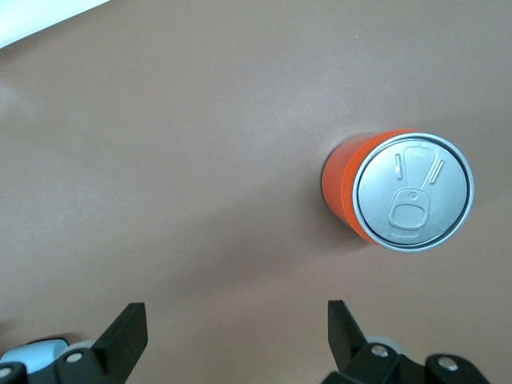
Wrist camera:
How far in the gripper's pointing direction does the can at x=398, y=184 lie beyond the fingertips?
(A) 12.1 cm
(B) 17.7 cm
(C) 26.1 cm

C

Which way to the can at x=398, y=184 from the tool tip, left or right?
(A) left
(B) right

B

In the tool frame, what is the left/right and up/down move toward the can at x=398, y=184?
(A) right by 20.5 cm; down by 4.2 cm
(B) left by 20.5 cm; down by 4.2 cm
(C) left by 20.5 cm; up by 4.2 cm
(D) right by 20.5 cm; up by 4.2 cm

D

